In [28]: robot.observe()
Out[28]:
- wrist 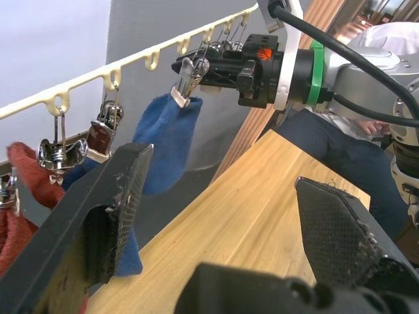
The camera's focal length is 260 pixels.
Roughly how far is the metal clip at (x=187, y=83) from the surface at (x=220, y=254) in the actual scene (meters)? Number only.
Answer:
0.235
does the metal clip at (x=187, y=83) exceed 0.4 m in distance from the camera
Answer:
Nope.
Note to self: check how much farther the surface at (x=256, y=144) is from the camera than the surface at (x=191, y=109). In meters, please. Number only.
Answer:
0.306
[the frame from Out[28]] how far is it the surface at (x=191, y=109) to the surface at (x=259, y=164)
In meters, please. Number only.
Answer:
0.279
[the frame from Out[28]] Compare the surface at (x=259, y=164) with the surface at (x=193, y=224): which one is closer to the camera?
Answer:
surface at (x=193, y=224)
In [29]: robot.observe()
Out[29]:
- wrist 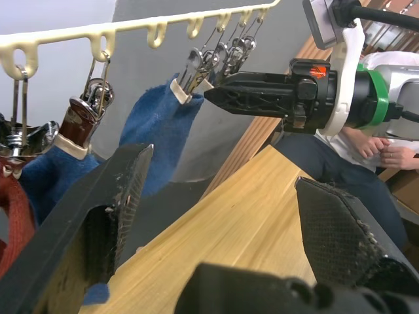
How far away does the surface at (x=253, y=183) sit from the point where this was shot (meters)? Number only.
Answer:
0.456
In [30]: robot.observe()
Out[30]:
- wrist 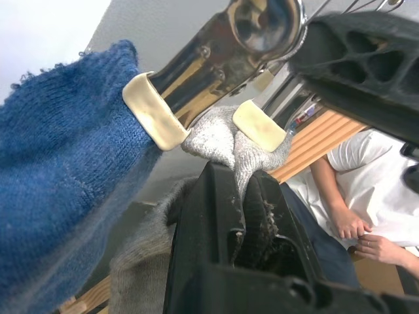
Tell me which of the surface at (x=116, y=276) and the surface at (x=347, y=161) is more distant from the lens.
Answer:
surface at (x=347, y=161)
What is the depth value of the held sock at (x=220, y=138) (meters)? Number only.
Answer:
0.091
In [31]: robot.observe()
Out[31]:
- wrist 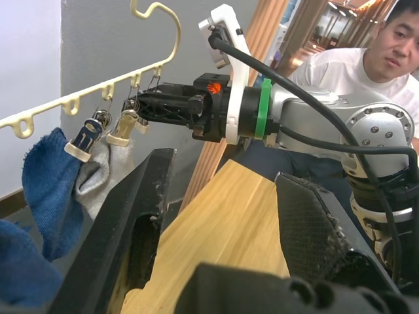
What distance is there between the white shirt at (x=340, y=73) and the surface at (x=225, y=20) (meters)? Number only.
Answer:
0.831
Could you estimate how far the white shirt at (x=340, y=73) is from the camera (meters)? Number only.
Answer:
0.884
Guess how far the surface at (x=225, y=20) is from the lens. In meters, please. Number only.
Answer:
0.206
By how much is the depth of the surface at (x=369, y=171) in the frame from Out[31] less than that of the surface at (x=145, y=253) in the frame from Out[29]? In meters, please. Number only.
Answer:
0.089
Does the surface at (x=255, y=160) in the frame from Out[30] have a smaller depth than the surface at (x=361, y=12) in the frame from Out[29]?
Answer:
Yep.
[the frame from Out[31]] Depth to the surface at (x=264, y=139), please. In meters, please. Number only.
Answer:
0.236
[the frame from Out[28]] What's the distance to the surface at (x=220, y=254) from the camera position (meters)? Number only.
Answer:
0.345
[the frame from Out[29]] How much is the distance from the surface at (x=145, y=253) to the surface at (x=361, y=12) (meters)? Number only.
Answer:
0.312
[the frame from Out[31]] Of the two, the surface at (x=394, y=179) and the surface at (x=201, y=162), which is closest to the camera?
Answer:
surface at (x=394, y=179)
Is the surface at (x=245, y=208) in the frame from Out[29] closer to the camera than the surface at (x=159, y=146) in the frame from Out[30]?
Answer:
Nope.
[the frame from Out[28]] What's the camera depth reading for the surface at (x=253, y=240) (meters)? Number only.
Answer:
0.366
